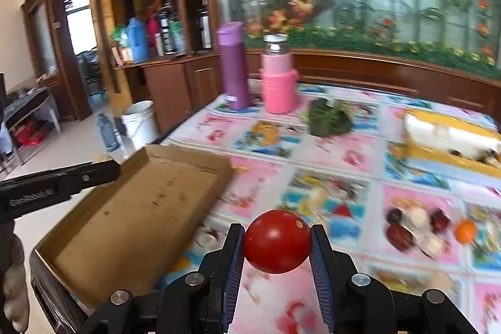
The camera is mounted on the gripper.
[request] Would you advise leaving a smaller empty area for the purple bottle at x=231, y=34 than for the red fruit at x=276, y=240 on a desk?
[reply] No
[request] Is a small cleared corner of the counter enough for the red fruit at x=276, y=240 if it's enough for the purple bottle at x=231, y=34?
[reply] Yes
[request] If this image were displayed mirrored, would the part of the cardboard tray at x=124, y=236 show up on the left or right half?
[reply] Right
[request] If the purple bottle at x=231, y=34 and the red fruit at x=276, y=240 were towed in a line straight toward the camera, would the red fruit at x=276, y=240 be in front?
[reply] Yes
